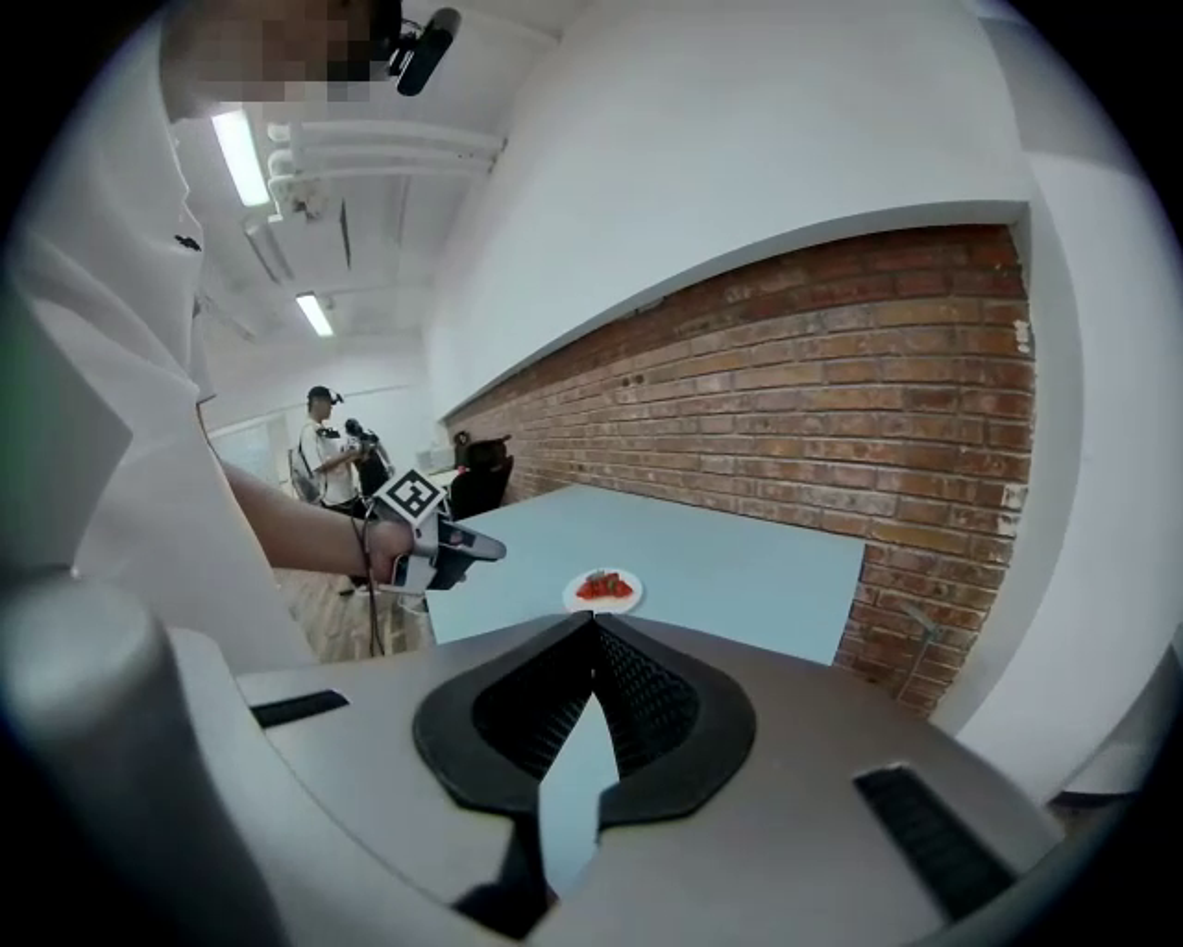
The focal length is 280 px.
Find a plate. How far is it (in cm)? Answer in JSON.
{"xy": [605, 602], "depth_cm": 48.9}
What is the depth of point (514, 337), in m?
1.377
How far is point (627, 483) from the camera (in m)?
1.144
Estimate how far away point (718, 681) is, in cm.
6.1
